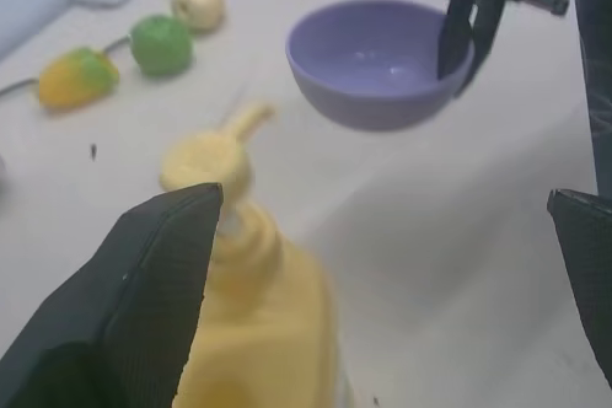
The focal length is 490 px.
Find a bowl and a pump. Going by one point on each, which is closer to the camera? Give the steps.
Bowl: at (372, 62), depth ≈ 36.0 cm
Pump: at (213, 160), depth ≈ 15.2 cm
Comparison: 15.2 < 36.0
Closer to the camera: pump
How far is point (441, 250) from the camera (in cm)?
38.2
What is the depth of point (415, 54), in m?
0.354
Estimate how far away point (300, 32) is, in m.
0.334
